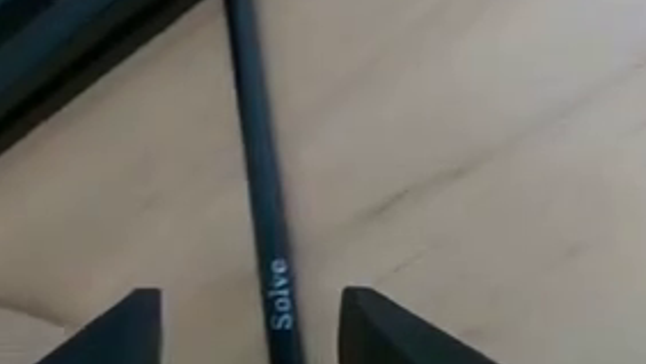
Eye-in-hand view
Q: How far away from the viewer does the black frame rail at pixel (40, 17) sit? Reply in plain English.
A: It's roughly 13.4 centimeters from the lens.
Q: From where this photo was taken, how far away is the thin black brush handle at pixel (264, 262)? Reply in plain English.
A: About 13.6 centimeters from the camera.
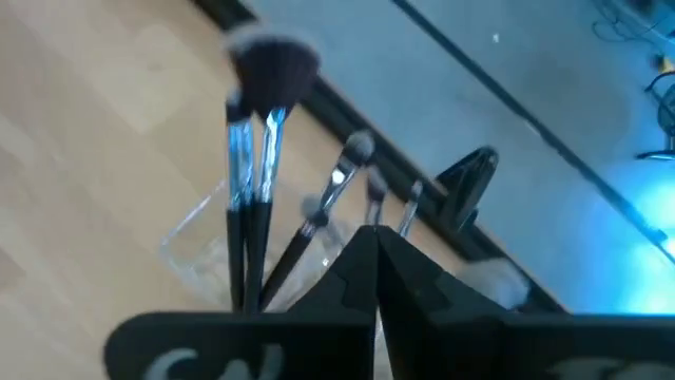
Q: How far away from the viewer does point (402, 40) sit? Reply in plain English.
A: It's roughly 156.4 centimeters from the lens.
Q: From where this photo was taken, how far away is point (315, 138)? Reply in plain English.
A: About 25.5 centimeters from the camera.
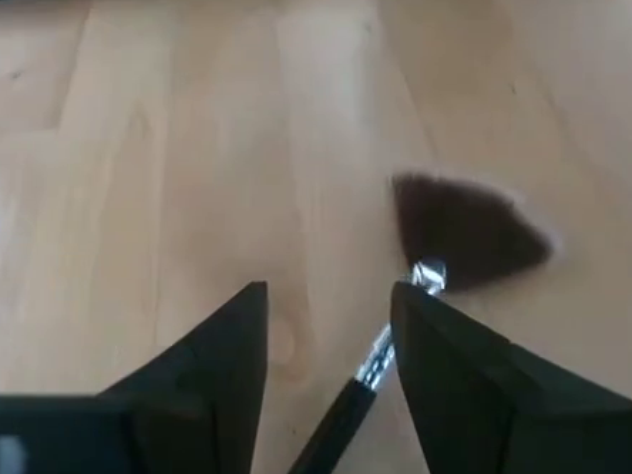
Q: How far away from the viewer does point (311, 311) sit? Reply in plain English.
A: It's roughly 12.8 centimeters from the lens.
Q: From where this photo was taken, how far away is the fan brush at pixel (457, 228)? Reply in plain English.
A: About 14.2 centimeters from the camera.
